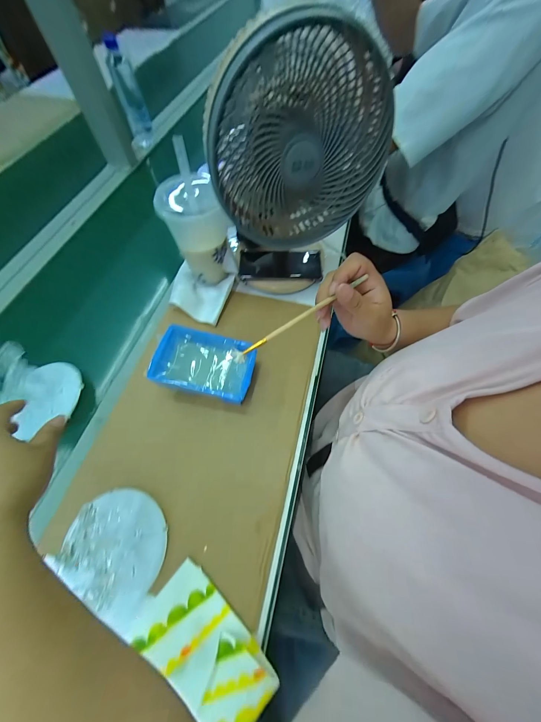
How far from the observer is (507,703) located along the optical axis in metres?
0.10

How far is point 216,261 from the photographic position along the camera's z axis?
480mm

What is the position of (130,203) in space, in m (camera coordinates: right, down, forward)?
(-0.443, -0.500, 0.816)

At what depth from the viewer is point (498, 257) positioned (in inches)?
25.54

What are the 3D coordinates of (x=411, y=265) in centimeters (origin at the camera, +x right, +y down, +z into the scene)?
(48.7, -32.9, 88.8)

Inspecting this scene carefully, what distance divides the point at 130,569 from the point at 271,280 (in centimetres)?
48.9

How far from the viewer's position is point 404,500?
184 mm

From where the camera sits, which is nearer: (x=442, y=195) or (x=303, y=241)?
(x=303, y=241)

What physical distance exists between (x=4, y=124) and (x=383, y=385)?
1.87m

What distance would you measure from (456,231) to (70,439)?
1237 mm

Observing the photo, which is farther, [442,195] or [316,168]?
[442,195]

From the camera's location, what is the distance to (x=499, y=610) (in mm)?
117

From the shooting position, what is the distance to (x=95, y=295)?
74.0 centimetres

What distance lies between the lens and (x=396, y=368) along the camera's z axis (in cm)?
26.8

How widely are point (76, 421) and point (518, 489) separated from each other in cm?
53.5

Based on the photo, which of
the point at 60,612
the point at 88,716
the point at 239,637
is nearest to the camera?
the point at 88,716

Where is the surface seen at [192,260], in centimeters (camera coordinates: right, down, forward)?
(-14.3, -18.4, 47.0)

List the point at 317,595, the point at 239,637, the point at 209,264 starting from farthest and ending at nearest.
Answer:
the point at 209,264 > the point at 317,595 > the point at 239,637

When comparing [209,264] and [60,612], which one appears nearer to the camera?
[60,612]

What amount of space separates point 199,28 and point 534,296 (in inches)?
96.43

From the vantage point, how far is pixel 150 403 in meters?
0.40

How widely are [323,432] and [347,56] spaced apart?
0.51m

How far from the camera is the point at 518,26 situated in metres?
0.35
